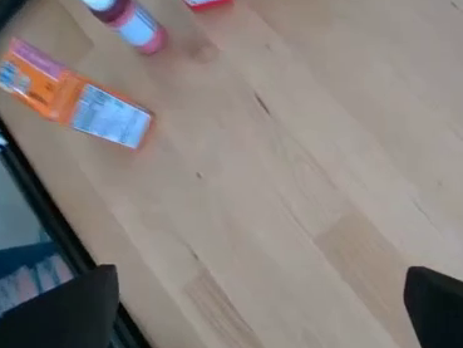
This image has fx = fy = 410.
If a printer prints this photo starting from its bottom edge, which of the bottle located at (119,20) or the orange packet located at (79,94) gets printed first?

the orange packet

Rotating the picture 90 degrees counterclockwise, which would sit farther left, the orange packet located at (79,94) or the bottle located at (119,20)?

the bottle

